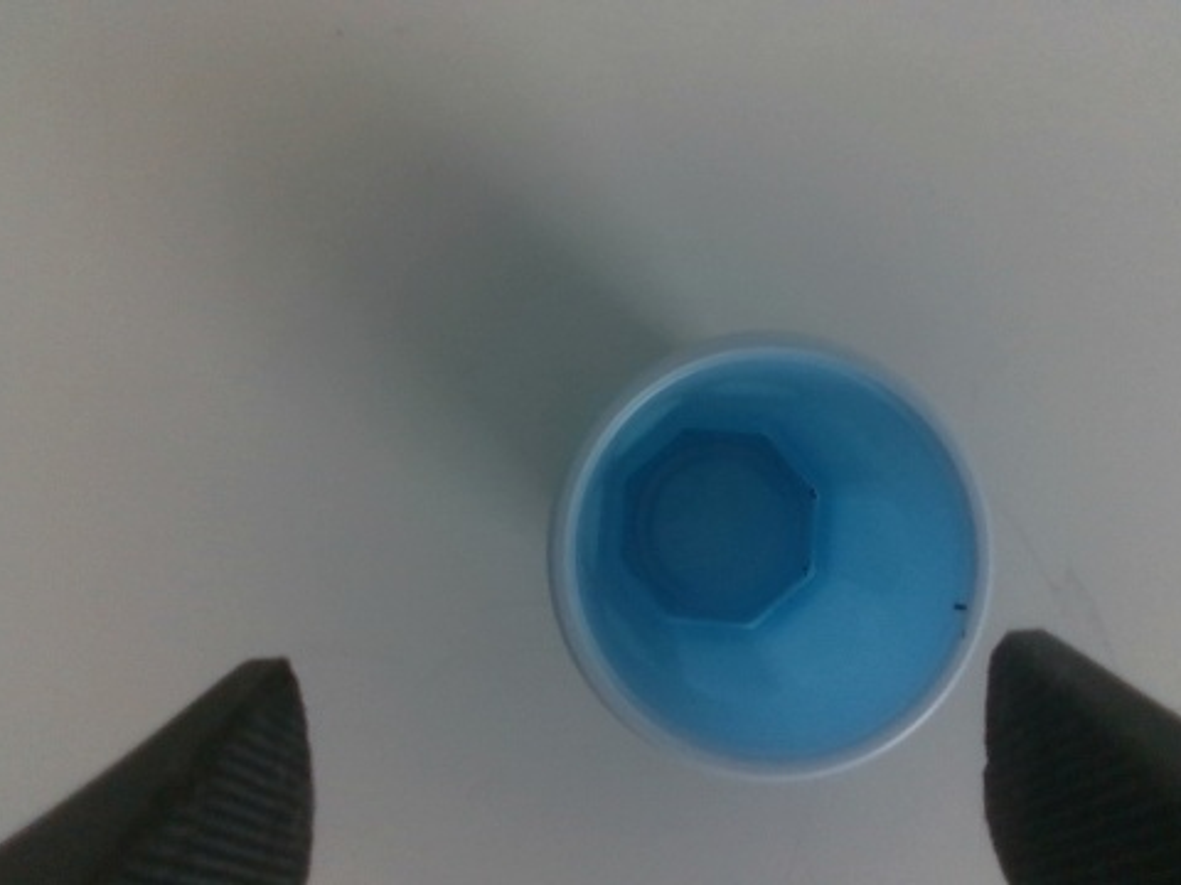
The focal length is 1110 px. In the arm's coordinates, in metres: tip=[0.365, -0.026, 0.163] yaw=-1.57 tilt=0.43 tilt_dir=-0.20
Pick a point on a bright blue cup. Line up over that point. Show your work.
Bright blue cup: pixel (773, 559)
Where the gripper would land: (590, 615)
Error right in the image ≈ 0.043 m
Error up in the image ≈ 0.011 m
Image right, in the arm's axes = (cos(yaw), sin(yaw)) = (cos(-1.57), sin(-1.57)) = (0.001, -1.000)
Image up, in the arm's axes = (-sin(yaw), cos(yaw)) = (1.000, 0.001)
Move = error right · image right + error up · image up = 0.043 · (0.001, -1.000) + 0.011 · (1.000, 0.001) = (0.011, -0.043) m
New position = tip + move = (0.365, -0.026) + (0.011, -0.043) = (0.376, -0.069) m
Length of the move = √(0.011² + (-0.043)²) = 0.044 m
Lined up before moving (within 0.02 m)? 0.044 ≥ 0.02, so no
